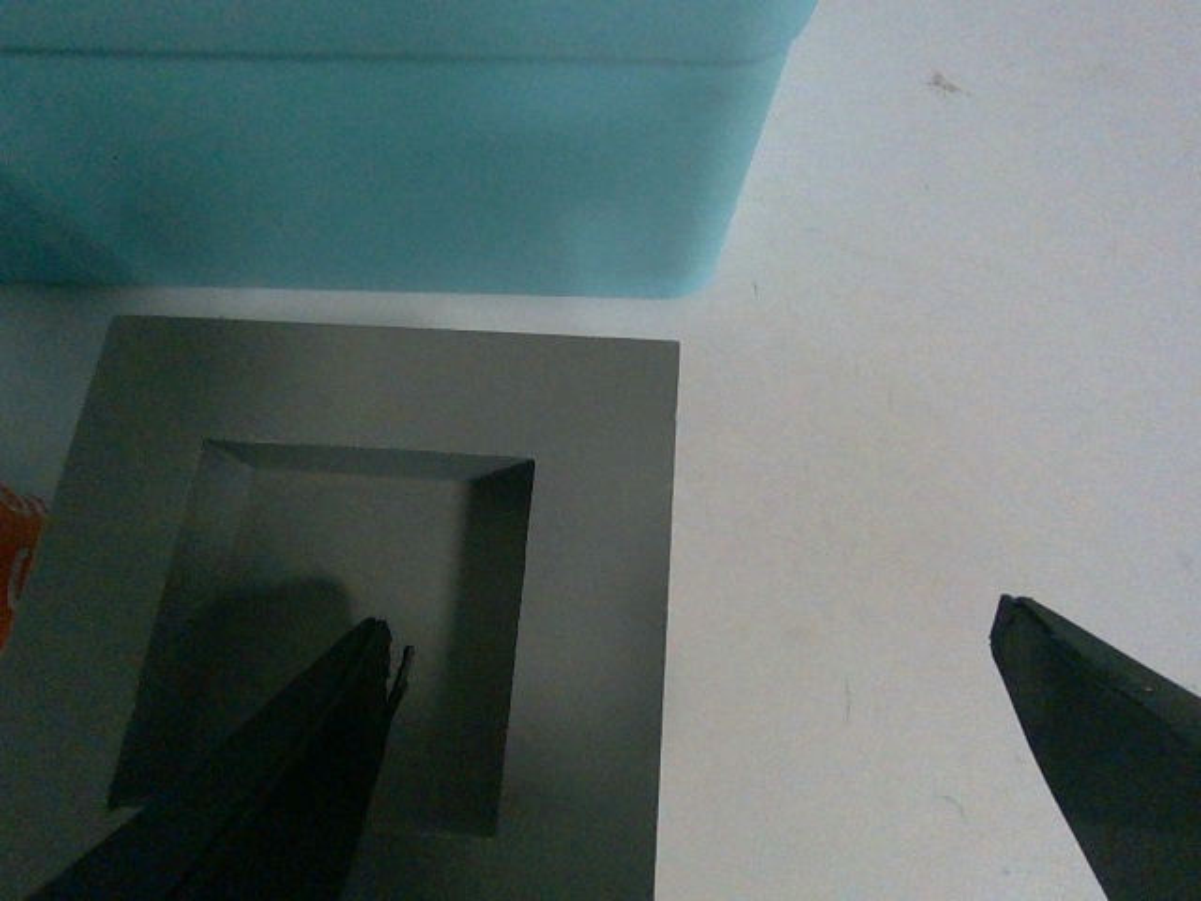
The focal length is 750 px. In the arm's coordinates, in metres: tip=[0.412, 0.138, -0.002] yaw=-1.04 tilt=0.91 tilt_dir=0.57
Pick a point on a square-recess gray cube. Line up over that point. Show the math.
Square-recess gray cube: pixel (584, 565)
Going straight down, the gripper lands at: (659, 631)
Offset right in the picture ≈ -0.011 m
Offset up in the picture ≈ 0.009 m
Picture right, in the arm's axes = (cos(yaw), sin(yaw)) = (cos(-1.04), sin(-1.04)) = (0.506, -0.862)
Picture up, in the arm's axes = (-sin(yaw), cos(yaw)) = (0.862, 0.506)
Move = offset right × picture right + offset up × picture up = -0.011 × (0.506, -0.862) + 0.009 × (0.862, 0.506) = (0.002, 0.014) m
Target = tip + move = (0.412, 0.138) + (0.002, 0.014) = (0.414, 0.152) m
Length of the move = √(0.002² + 0.014²) = 0.014 m
Lined up before the move (within 0.02 m)? 0.014 < 0.02, so yes
